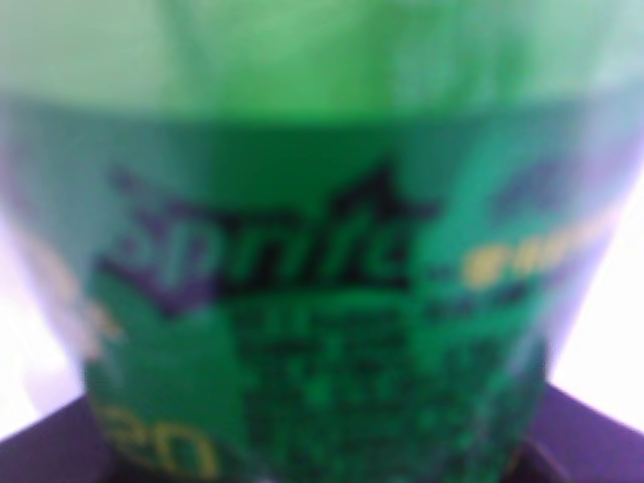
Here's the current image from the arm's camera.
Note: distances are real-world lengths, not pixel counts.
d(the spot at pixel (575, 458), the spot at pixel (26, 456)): 2.6 inches
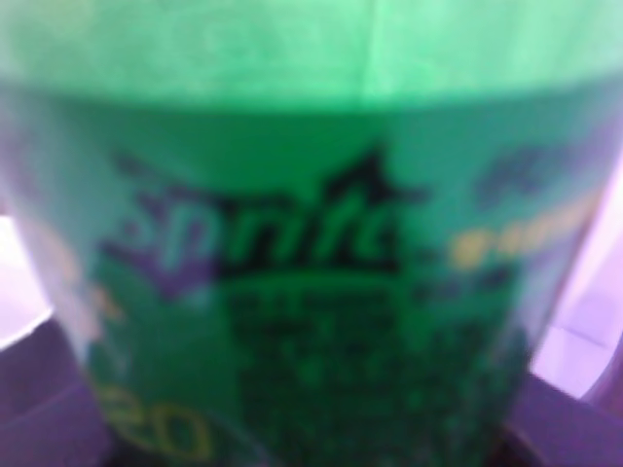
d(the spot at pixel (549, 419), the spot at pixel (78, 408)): 2.6 inches
